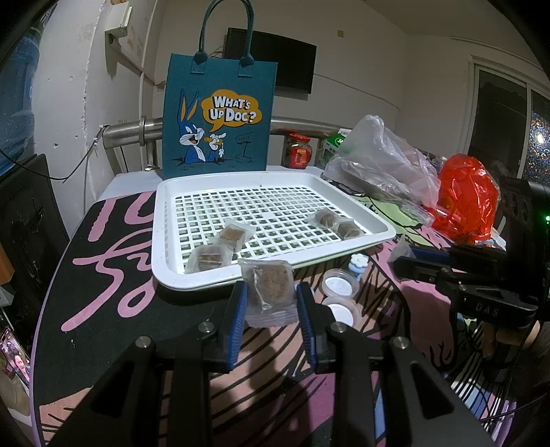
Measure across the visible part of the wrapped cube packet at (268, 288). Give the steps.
Physical size ≈ 4.2 cm
Edges: (265, 260), (272, 327)
Size in the image = √((272 − 265)² + (327 − 260)²) = 67 px
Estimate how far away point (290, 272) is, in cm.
12.8
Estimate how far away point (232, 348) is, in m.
0.070
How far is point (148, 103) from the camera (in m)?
0.979
